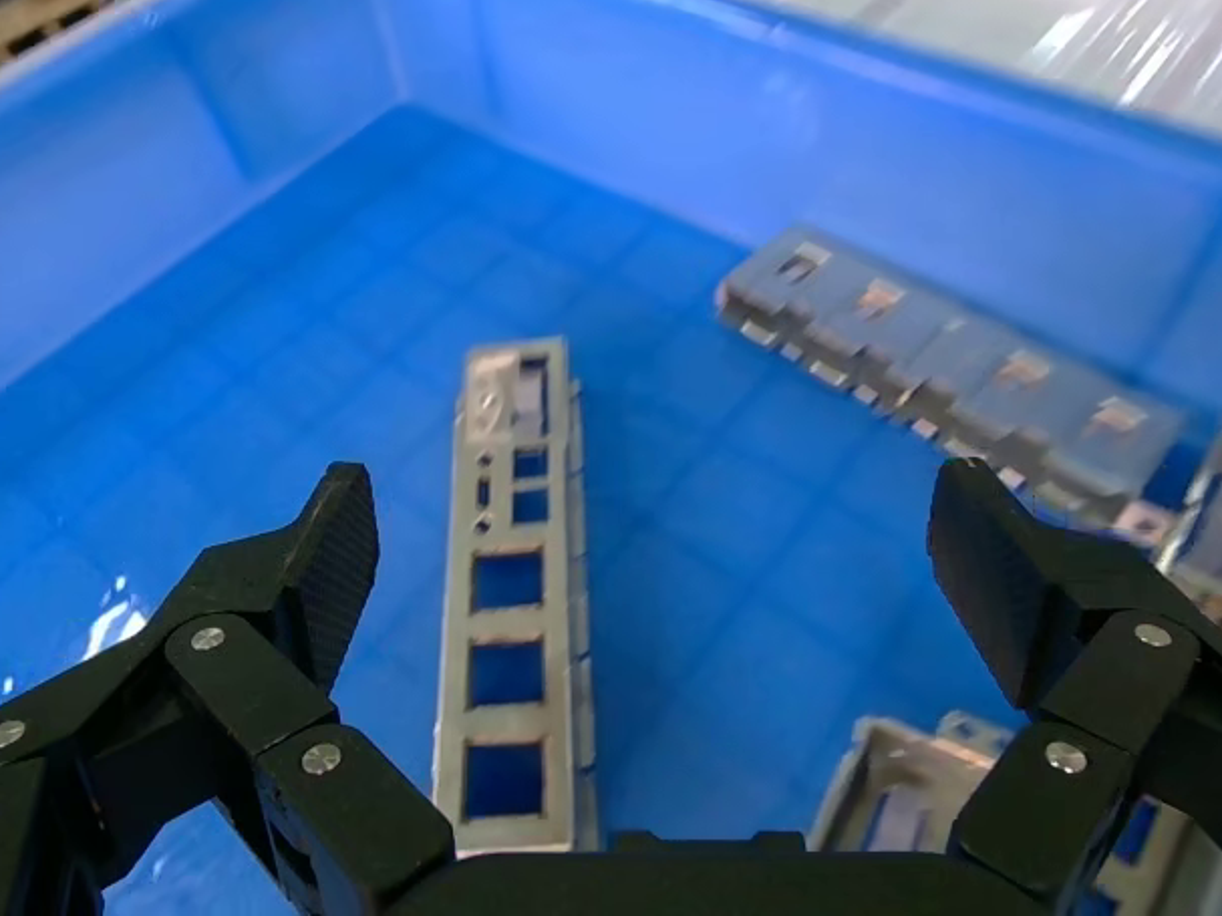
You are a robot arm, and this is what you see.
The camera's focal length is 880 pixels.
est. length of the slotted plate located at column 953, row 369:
11.8 cm.
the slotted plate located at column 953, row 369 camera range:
22.6 cm.
